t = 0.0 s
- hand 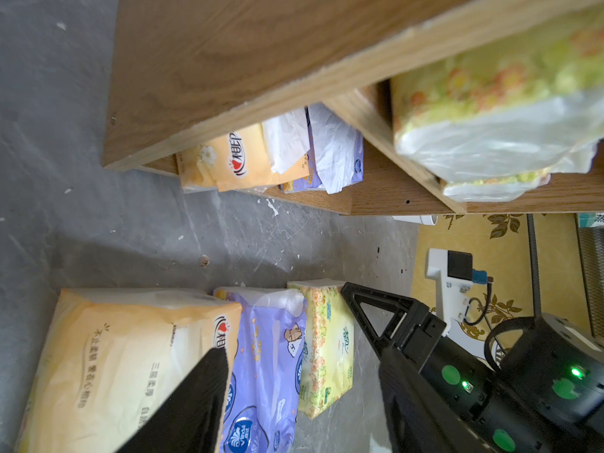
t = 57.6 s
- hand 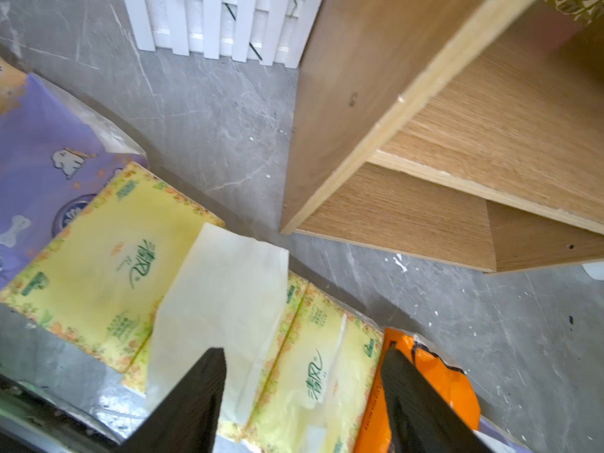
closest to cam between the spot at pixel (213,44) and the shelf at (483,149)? the shelf at (483,149)
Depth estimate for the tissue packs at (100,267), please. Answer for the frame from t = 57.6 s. about 17.6 cm
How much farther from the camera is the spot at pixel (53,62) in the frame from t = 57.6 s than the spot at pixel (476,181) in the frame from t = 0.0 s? 11.8 cm
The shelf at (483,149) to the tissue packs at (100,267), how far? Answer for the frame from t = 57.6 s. about 27.3 cm
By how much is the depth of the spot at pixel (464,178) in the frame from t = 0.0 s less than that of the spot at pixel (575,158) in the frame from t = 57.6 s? 7.7 cm
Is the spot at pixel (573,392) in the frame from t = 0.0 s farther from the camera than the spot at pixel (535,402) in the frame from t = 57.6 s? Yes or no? no
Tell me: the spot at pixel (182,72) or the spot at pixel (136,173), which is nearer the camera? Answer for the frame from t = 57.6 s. the spot at pixel (136,173)
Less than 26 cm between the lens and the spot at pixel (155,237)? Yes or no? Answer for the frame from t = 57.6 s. yes
